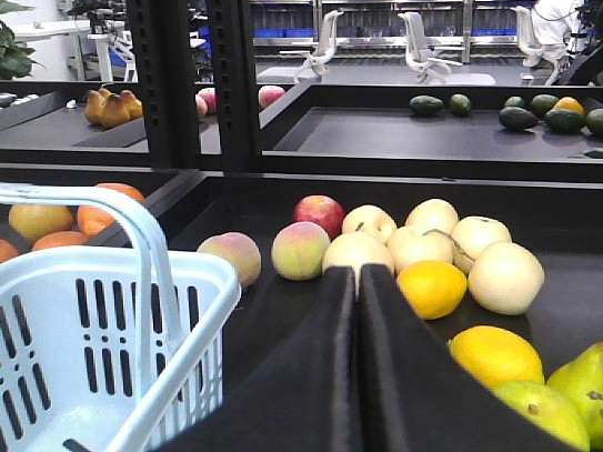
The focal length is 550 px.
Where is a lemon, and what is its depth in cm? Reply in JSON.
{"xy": [433, 284], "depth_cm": 59.3}
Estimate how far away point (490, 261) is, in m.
0.609
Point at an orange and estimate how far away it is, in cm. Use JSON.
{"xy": [68, 238], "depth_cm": 68.2}
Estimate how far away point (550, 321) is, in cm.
60.9
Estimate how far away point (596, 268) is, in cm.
72.2
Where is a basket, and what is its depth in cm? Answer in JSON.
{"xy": [112, 349], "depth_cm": 46.7}
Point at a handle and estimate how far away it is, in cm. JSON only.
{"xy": [141, 227], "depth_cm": 30.7}
